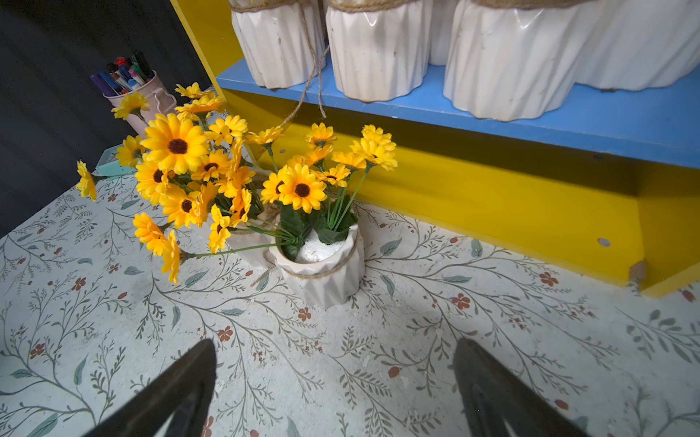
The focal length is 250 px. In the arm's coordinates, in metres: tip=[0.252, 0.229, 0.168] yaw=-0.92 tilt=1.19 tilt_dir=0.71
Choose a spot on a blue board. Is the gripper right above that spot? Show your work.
Blue board: pixel (591, 126)
Spot straight below the gripper: (367, 405)
Offset right in the image ≈ 0.173 m
Offset up in the image ≈ 0.130 m
Image right, in the arm's axes = (cos(yaw), sin(yaw)) = (cos(-0.92), sin(-0.92)) = (0.606, -0.796)
Image up, in the arm's axes = (-sin(yaw), cos(yaw)) = (0.796, 0.606)
Move = offset right × image right + offset up × image up = 0.173 × (0.606, -0.796) + 0.130 × (0.796, 0.606) = (0.208, -0.059) m
Target = tip + move = (0.252, 0.229) + (0.208, -0.059) = (0.460, 0.170) m
Length of the move = √(0.208² + (-0.059)²) = 0.216 m
Lined up (within 0.02 m)? 0.216 ≥ 0.02, so no
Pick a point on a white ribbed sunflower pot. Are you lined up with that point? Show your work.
White ribbed sunflower pot: pixel (516, 50)
Spot straight below the gripper: (367, 405)
Offset right in the image ≈ 0.115 m
Offset up in the image ≈ 0.146 m
Image right, in the arm's axes = (cos(yaw), sin(yaw)) = (cos(-0.92), sin(-0.92)) = (0.606, -0.796)
Image up, in the arm's axes = (-sin(yaw), cos(yaw)) = (0.796, 0.606)
Move = offset right × image right + offset up × image up = 0.115 × (0.606, -0.796) + 0.146 × (0.796, 0.606) = (0.186, -0.003) m
Target = tip + move = (0.252, 0.229) + (0.186, -0.003) = (0.438, 0.226) m
Length of the move = √(0.186² + (-0.003)²) = 0.186 m
Lined up (within 0.02 m)? 0.186 ≥ 0.02, so no
